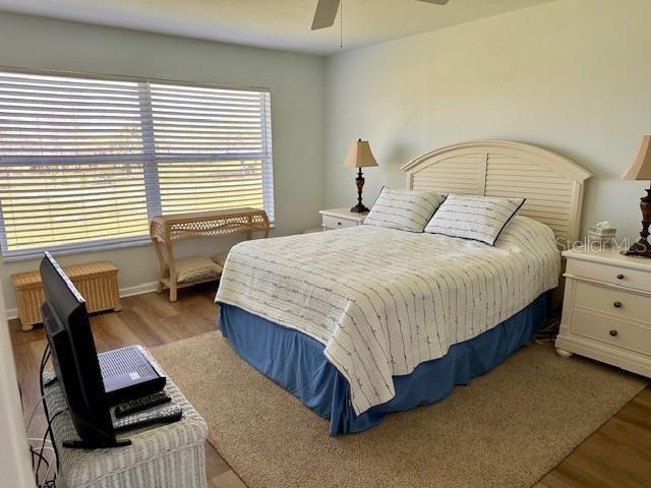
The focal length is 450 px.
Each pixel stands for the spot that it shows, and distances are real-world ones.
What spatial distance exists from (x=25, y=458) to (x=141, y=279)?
12.6ft

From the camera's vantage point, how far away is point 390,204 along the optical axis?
3746mm

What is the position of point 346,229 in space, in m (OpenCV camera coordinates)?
(0.17, -0.12, 3.61)

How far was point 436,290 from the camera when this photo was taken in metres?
2.29

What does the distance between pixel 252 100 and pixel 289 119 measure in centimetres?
46

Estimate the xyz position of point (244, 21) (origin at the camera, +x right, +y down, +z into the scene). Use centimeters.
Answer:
(-64, -176, 353)

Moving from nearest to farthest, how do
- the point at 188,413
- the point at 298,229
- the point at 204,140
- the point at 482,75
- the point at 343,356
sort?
the point at 188,413 < the point at 343,356 < the point at 482,75 < the point at 204,140 < the point at 298,229

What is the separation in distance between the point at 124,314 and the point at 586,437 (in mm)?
3334

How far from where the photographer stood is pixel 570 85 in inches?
124

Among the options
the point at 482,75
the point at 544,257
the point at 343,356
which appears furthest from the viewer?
the point at 482,75

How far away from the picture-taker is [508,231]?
10.1 feet

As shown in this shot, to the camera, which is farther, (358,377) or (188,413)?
(358,377)

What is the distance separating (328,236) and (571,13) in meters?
2.28

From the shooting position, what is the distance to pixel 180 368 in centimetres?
278

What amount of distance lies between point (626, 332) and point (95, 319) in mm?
3756

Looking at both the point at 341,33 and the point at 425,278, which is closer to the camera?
the point at 425,278

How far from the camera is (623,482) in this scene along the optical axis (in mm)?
1807

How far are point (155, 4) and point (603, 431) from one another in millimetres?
3693

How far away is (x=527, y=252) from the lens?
9.56 feet

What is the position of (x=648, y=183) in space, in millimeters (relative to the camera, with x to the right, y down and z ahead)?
(2058, -386, 2840)

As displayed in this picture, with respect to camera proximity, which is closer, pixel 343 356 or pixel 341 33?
pixel 343 356

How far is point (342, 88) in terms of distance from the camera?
4.93m

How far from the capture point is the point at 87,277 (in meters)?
3.56
